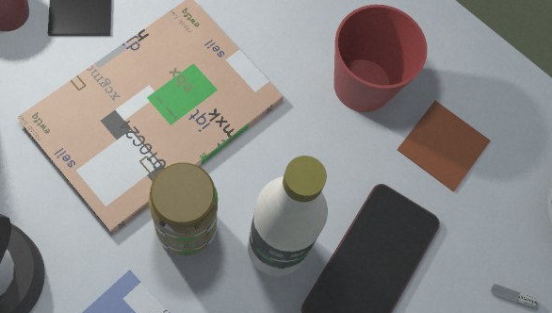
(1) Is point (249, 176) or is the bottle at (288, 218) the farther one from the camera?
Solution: Point (249, 176)
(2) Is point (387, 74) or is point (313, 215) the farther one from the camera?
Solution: Point (387, 74)
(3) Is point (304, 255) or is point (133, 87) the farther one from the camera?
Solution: Point (133, 87)
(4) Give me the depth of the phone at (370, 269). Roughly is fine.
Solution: 0.74 m
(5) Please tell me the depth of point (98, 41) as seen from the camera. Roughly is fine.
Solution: 0.81 m
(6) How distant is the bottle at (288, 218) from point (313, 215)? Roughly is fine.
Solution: 0.02 m
